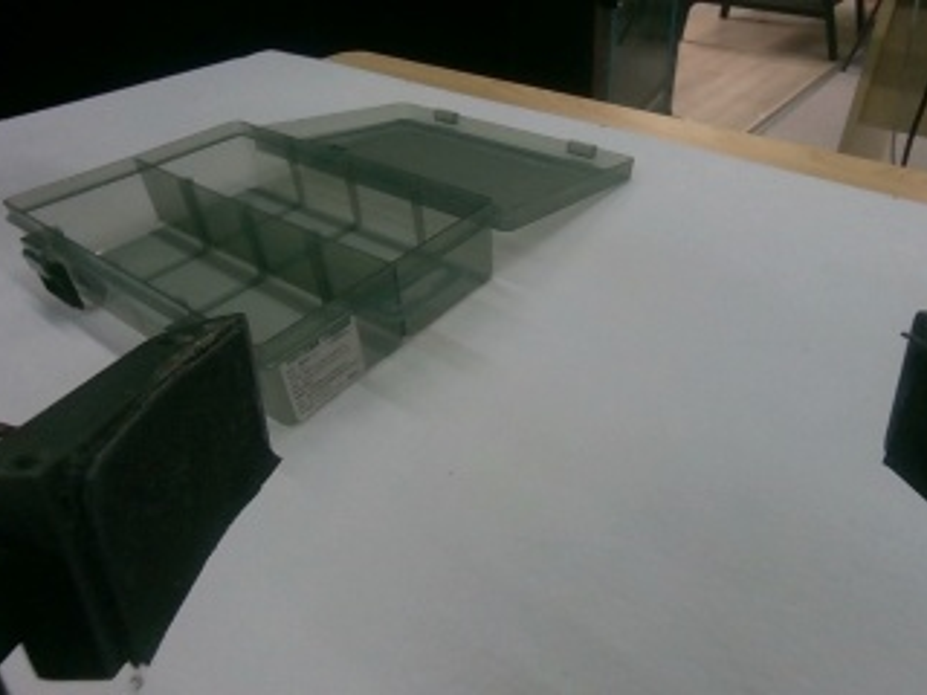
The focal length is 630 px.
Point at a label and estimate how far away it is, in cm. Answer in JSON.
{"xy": [320, 372], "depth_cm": 23.4}
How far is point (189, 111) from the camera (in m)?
0.522
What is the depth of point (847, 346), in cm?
26.4
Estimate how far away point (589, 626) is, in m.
0.175
